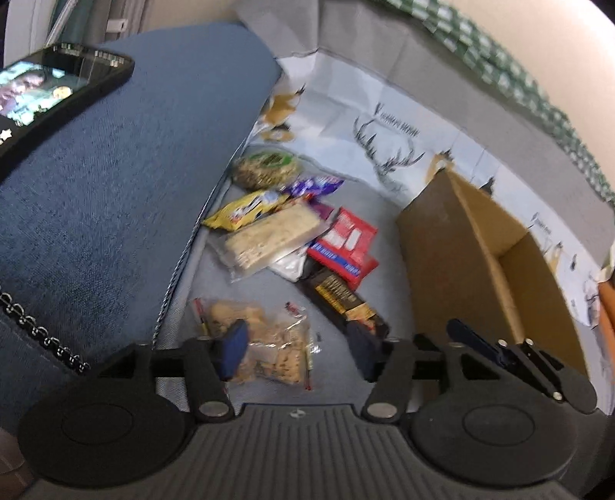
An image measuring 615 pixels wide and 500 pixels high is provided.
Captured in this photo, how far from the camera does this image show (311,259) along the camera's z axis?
0.33 meters

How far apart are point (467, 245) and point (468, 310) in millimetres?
80

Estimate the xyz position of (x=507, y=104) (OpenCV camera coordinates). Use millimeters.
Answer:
(525, -389, 500)

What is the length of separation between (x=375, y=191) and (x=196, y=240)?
13.27 inches

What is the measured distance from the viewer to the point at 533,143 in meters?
0.55

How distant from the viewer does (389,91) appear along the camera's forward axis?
51.9 centimetres

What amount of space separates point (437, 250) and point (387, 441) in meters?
0.35

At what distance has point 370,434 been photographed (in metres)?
0.05

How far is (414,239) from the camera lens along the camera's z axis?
1.346ft

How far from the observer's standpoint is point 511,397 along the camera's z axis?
0.175 ft

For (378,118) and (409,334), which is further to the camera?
(378,118)

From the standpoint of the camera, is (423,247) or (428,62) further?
(428,62)

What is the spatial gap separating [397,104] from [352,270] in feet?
1.44

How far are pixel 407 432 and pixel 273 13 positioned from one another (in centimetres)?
60.4

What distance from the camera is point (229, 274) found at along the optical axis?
0.907ft

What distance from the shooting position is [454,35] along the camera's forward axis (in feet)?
1.35

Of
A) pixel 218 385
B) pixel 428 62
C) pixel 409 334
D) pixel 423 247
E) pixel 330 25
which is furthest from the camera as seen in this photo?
pixel 428 62

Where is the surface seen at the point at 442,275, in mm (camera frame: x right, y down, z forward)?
(182, 23, 333)

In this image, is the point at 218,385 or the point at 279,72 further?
the point at 279,72

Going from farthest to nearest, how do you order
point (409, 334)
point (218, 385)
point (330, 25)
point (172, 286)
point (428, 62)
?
point (428, 62) → point (330, 25) → point (409, 334) → point (172, 286) → point (218, 385)

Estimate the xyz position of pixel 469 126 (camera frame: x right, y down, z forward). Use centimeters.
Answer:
(41.2, -31.9, 55.2)

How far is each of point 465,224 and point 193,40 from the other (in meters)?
0.39

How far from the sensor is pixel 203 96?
192mm
